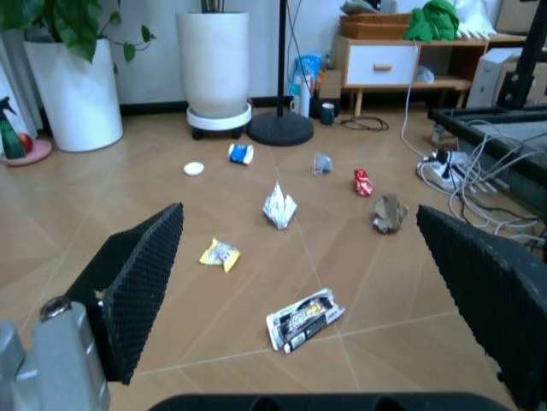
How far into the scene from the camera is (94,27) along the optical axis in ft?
4.04

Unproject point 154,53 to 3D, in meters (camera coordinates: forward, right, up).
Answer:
(1.837, -0.790, 0.770)

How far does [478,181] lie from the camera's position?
1.26m

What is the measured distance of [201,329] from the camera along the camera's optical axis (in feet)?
2.33

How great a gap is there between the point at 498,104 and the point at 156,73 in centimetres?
218.2

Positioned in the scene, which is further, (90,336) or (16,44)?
(16,44)

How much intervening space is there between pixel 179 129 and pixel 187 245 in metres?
0.97

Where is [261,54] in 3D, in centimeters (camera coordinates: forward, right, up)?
(195.5, -6.6, 81.2)

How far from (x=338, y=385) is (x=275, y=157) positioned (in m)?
0.98

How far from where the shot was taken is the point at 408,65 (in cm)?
182.3

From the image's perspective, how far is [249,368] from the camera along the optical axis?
0.64 m

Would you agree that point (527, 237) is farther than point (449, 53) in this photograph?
No

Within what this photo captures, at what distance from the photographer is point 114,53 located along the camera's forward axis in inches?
70.70

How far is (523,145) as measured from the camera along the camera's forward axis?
47.78 inches

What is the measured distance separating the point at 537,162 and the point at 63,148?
2248 mm

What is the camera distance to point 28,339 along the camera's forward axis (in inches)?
26.66

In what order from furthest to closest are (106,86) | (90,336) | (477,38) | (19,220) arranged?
(477,38) > (106,86) > (19,220) > (90,336)

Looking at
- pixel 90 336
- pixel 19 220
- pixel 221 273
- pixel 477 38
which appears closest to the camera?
pixel 90 336

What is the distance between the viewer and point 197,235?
3.230 feet

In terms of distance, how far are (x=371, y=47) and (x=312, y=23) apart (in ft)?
1.48

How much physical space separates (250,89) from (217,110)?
23.09 inches

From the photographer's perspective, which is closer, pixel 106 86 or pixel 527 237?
pixel 527 237

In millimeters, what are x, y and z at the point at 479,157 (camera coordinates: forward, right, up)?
(1300, 1003, 172)
